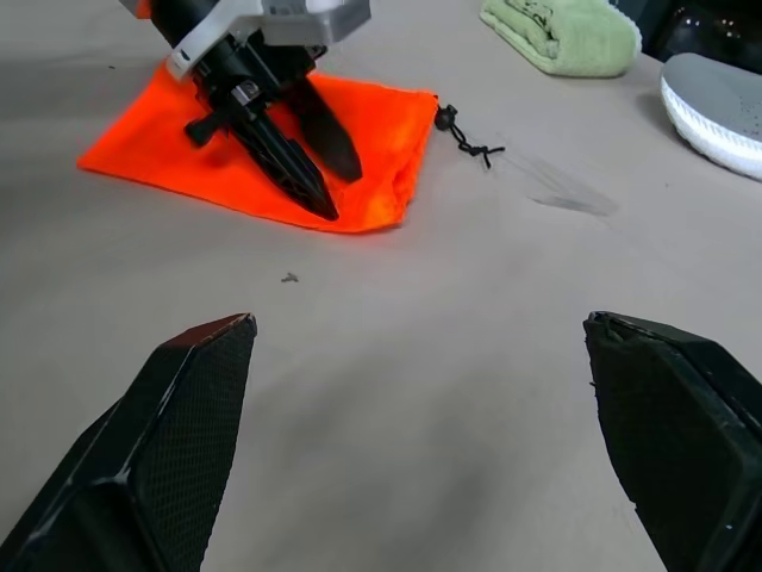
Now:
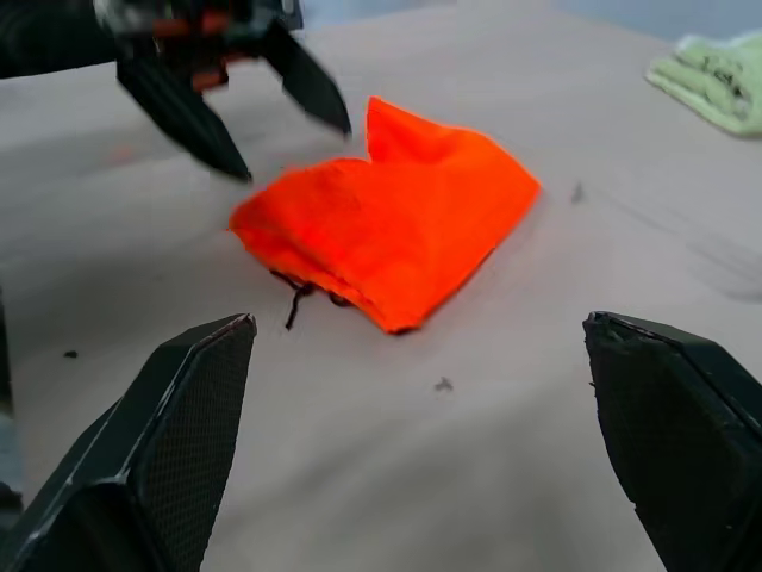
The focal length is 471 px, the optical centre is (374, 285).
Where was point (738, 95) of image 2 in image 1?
[550, 37]
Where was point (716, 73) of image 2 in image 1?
[534, 15]
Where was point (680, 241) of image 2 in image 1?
[501, 158]
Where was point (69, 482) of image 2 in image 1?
on the gripper
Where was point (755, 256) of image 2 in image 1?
[557, 171]
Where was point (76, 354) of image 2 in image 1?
out of view
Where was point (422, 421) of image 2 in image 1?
[273, 315]
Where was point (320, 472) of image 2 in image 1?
hidden
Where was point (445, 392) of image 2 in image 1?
[295, 289]
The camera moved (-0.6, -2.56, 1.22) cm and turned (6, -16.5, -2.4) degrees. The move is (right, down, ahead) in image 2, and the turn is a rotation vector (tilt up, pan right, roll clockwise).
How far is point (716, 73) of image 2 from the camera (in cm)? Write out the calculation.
Match in image 1: (534, 15)
Lens distortion: small
Corrected for the turn = (534, 15) rotated by (-6, 16.5, 2.4) degrees = (704, 52)
Disparity in y = 52 − 73 = -21 px
Pixels from centre = 52 − 285 = -233 px
Depth = (focal length × move down − pixels from centre × move ahead) ÷ disparity = (471 × (-2.56) − (-233) × 1.22) ÷ (-21) = (-1205.76 − (-284.26)) ÷ (-21) = -921.5 ÷ (-21) = 43.9 cm
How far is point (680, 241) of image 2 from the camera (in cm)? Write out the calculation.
Match in image 1: (501, 158)
Lens distortion: small
Corrected for the turn = (501, 158) rotated by (-6, 16.5, 2.4) degrees = (663, 206)
Disparity in y = 206 − 241 = -35 px
Pixels from centre = 206 − 285 = -79 px
Depth = (focal length × move down − pixels from centre × move ahead) ÷ disparity = (471 × (-2.56) − (-79) × 1.22) ÷ (-35) = (-1205.76 − (-96.38)) ÷ (-35) = -1109.38 ÷ (-35) = 31.7 cm
